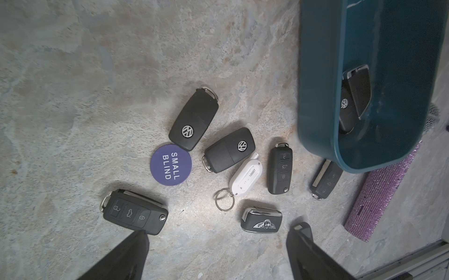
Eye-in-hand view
**If the dark teal storage box at column 389, row 35 were pushed directly toward the centre of the photo, which way would it move in the image, left or right?**
left

**Rotate this image 180 degrees: would the purple token at column 170, row 163 then appear higher than the black car key at column 197, row 114?**
yes

